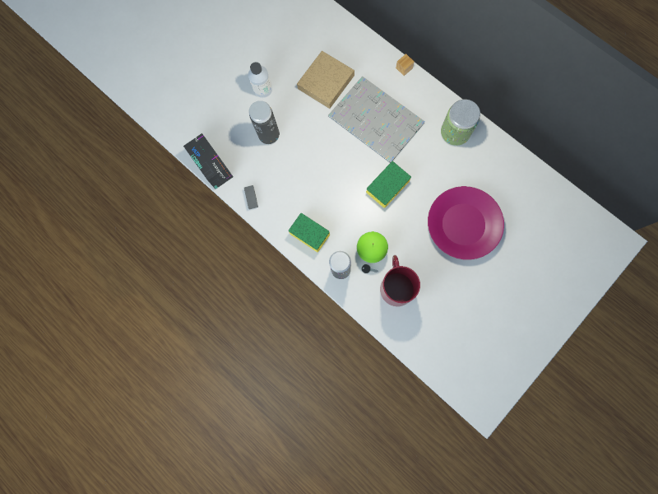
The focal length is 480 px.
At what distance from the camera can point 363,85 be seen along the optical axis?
1368 mm

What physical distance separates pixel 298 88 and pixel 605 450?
190.9 centimetres

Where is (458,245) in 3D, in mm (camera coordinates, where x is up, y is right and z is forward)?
(3, 345, 1271)

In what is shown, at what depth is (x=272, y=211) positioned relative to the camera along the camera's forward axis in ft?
4.321

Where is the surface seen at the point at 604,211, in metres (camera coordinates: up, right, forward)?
(0.096, 0.736, 1.278)

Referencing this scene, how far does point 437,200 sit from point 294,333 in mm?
1098

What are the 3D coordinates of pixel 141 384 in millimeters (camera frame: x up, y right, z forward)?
(-614, -834, 2129)

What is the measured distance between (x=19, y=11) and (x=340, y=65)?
101.7 cm

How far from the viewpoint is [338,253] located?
115.0 centimetres

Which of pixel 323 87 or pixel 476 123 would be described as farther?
pixel 323 87

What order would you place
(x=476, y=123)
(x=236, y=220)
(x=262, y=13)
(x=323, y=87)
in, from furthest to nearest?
(x=236, y=220), (x=262, y=13), (x=323, y=87), (x=476, y=123)

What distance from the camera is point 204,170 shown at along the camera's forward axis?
126.6 cm

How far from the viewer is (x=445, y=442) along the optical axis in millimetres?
2029

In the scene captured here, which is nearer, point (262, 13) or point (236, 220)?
point (262, 13)

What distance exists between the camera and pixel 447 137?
4.288 feet

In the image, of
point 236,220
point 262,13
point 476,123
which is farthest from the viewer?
point 236,220

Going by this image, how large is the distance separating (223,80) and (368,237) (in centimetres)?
64.5

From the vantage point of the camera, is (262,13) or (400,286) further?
(262,13)

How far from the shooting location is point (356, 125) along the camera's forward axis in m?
1.345

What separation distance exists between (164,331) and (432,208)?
4.741 feet

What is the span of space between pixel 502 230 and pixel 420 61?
2.154 feet

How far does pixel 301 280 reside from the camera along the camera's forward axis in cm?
219.0

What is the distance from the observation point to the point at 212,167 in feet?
4.156
